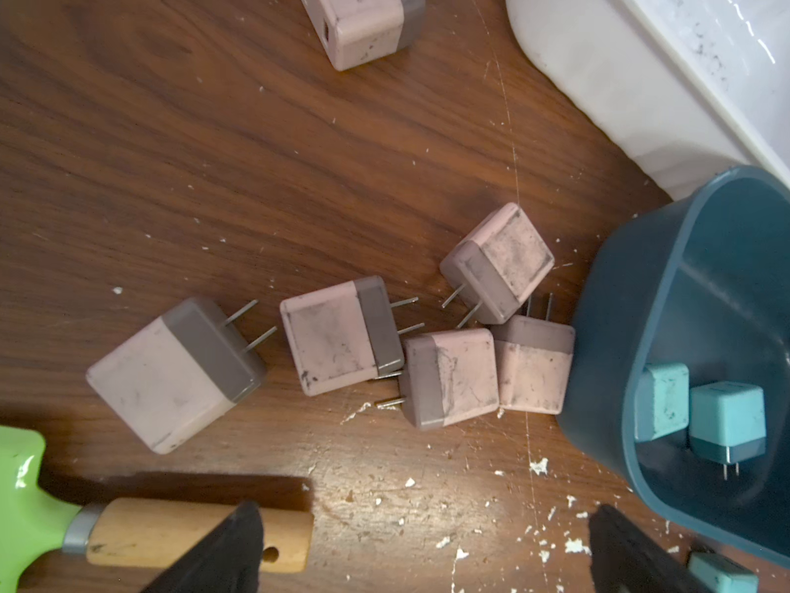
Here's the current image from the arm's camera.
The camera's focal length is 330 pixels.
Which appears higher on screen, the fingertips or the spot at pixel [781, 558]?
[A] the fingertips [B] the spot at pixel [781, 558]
[A] the fingertips

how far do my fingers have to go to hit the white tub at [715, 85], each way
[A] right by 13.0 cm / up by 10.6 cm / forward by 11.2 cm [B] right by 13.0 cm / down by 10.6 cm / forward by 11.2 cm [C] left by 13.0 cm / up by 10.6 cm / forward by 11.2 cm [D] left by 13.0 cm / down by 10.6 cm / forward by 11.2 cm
[A] right by 13.0 cm / up by 10.6 cm / forward by 11.2 cm

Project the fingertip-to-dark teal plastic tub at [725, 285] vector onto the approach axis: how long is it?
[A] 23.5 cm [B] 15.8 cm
[B] 15.8 cm

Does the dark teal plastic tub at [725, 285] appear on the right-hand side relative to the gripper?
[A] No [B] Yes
[B] Yes

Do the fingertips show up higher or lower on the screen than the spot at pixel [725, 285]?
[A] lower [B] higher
[A] lower

